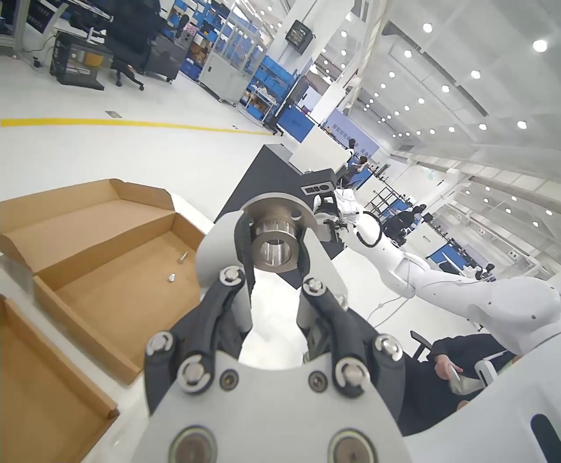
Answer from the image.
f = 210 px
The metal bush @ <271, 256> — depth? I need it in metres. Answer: Around 0.145 metres
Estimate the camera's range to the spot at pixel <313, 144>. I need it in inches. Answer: Around 44.6 inches
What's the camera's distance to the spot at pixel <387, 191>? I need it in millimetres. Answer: Around 5796 millimetres
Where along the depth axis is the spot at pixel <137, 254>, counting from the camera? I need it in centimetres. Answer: Around 47.3 centimetres
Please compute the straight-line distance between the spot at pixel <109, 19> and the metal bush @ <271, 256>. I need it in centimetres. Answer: Around 419.9 centimetres
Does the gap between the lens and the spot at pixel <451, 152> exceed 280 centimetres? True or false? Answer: True
